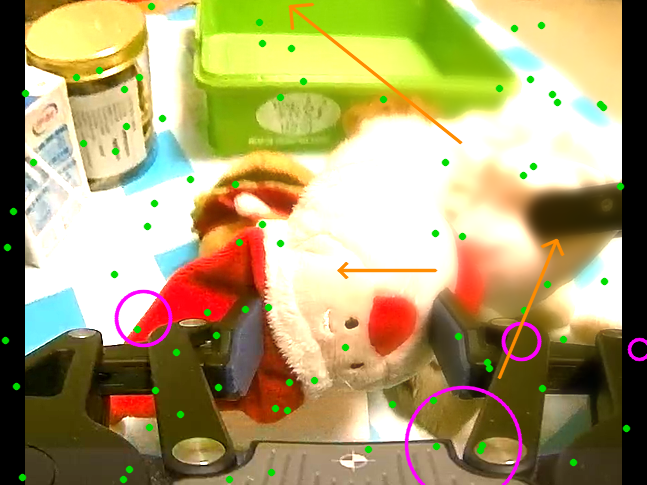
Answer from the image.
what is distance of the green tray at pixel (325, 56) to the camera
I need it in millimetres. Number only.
473
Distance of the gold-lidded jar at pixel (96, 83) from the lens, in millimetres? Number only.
266
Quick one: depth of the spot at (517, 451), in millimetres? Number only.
61
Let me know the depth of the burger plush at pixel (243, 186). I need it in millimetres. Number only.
254
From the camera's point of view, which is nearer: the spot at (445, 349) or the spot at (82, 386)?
spot at (82, 386)
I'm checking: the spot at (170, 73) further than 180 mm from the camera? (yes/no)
yes
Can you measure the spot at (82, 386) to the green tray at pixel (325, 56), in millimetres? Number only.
448
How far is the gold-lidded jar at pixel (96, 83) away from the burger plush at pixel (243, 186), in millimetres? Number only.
112
